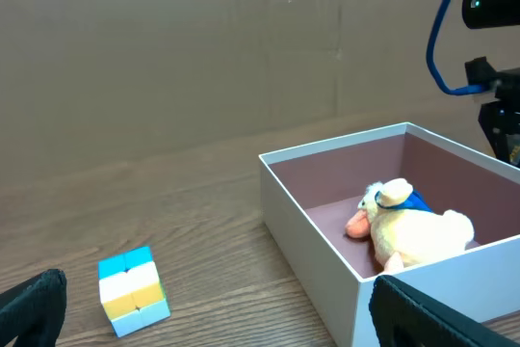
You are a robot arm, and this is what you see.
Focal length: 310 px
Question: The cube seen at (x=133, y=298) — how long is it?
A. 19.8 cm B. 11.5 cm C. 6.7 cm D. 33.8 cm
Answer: C

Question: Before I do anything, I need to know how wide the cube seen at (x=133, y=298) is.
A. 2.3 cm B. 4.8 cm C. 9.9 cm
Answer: B

